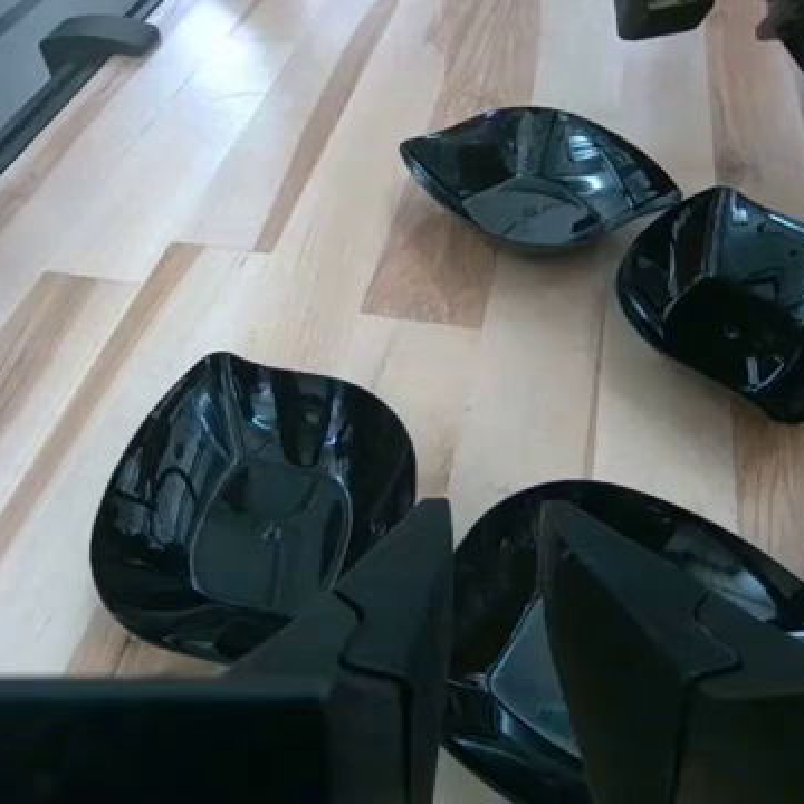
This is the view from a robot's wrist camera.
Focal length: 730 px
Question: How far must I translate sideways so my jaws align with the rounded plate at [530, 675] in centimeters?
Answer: Right 1.4cm

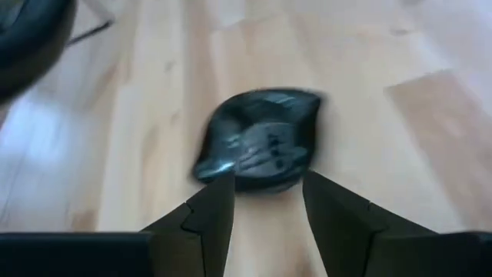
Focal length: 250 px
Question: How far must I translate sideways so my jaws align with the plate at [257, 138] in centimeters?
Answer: Left 0.3cm

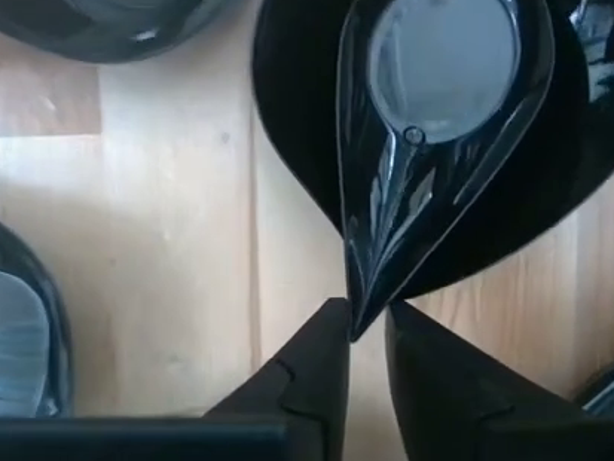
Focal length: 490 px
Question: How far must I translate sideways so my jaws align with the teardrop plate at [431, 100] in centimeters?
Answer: Right 1.3cm

